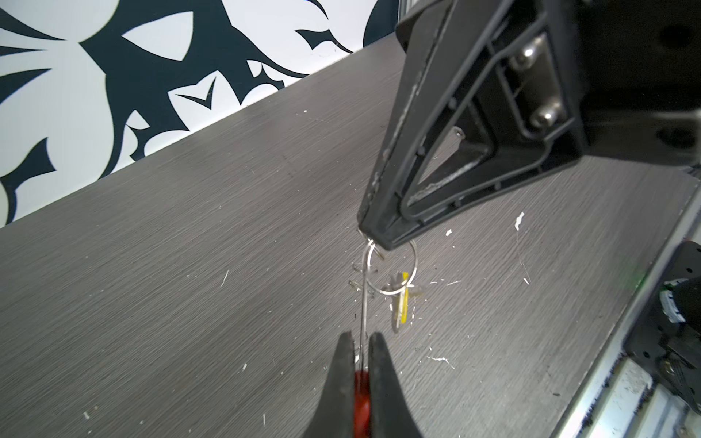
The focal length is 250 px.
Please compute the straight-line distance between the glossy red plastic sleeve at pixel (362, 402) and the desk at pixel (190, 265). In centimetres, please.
39.6 cm

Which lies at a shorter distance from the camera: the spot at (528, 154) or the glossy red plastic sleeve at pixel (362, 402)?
The glossy red plastic sleeve at pixel (362, 402)

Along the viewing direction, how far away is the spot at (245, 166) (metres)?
0.468 m

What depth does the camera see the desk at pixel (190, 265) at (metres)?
0.367 m

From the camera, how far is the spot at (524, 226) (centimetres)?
37.3 cm

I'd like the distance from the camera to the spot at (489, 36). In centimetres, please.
6.4 cm

